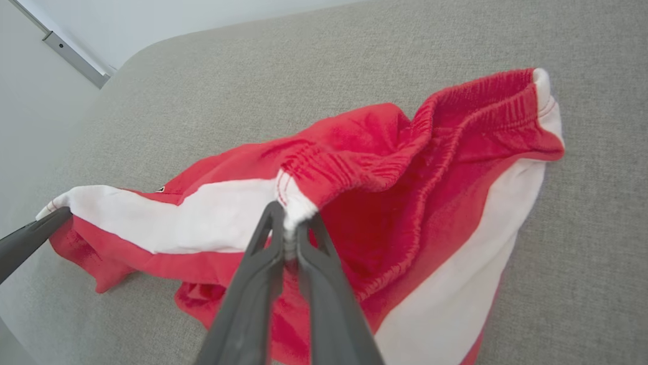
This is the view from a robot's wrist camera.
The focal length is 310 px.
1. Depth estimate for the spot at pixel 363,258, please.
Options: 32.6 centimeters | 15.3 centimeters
15.3 centimeters
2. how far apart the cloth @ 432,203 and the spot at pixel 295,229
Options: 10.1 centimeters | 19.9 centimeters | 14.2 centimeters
10.1 centimeters
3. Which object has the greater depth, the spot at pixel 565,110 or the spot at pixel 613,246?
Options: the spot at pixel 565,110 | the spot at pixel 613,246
the spot at pixel 565,110
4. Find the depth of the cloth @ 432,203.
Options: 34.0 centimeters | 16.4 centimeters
16.4 centimeters
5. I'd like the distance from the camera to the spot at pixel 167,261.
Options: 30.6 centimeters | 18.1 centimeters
18.1 centimeters
